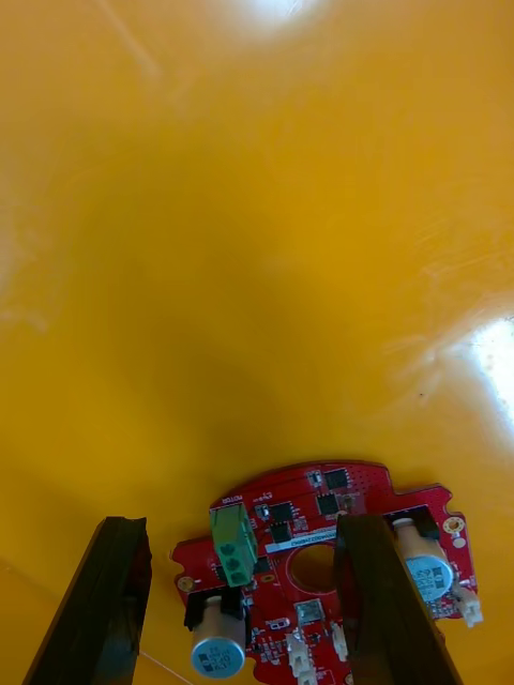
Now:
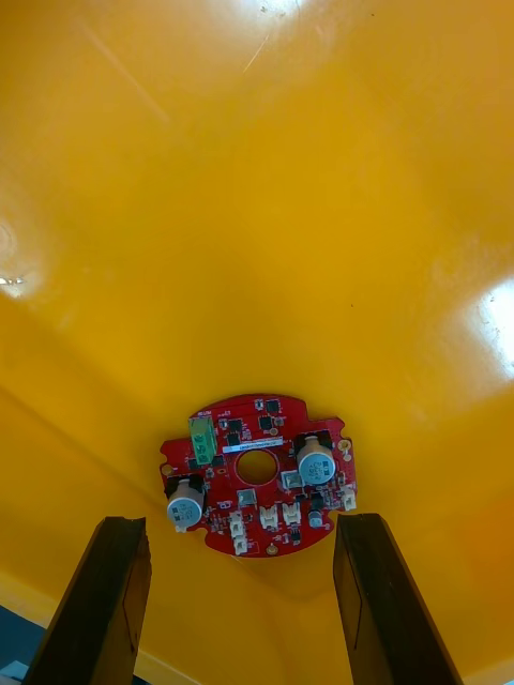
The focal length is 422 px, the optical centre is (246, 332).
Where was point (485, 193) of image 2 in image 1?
out of view
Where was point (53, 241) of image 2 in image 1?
out of view
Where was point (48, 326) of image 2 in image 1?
out of view
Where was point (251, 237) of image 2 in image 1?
[281, 282]
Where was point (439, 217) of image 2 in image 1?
out of view
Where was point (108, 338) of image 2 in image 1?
[41, 418]
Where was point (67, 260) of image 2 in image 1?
out of view
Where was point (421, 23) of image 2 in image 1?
out of view
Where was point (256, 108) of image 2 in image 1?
[316, 66]
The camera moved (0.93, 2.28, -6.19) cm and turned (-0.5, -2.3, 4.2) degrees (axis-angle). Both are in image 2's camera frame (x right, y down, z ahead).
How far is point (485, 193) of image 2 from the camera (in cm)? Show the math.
Same point in image 1: out of view, so can't triangulate
Depth ≈ 15.3 cm
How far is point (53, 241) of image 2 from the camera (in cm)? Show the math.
Same point in image 1: out of view, so can't triangulate
Depth ≈ 15.8 cm
